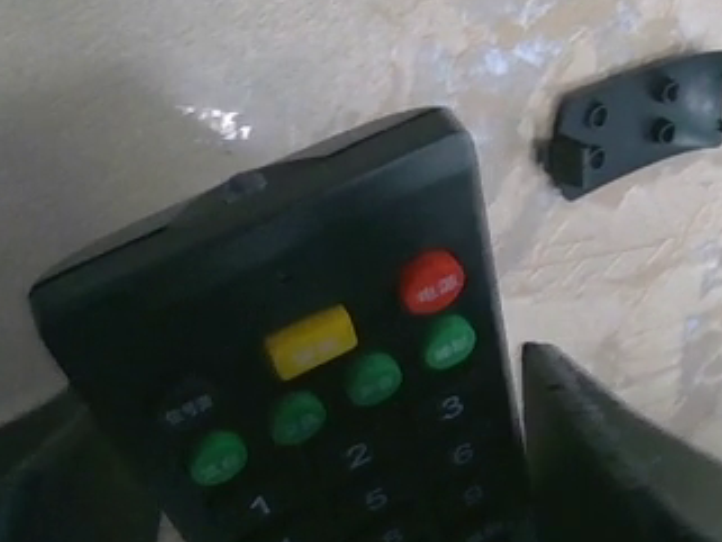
The distance from the camera to the small black back cover at (642, 113) is 215 mm.
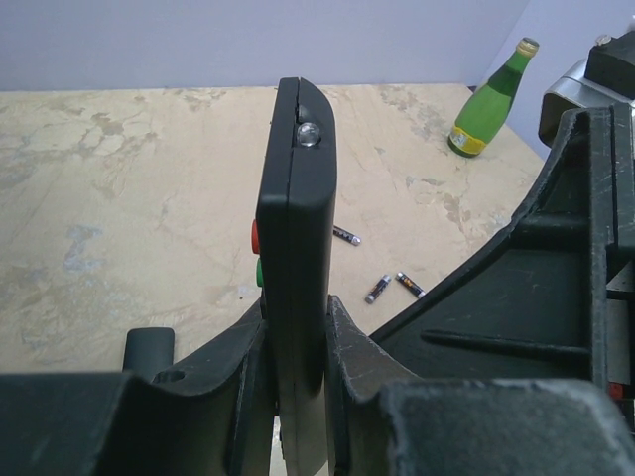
The distance from the camera to point (6, 253) is 350 mm.
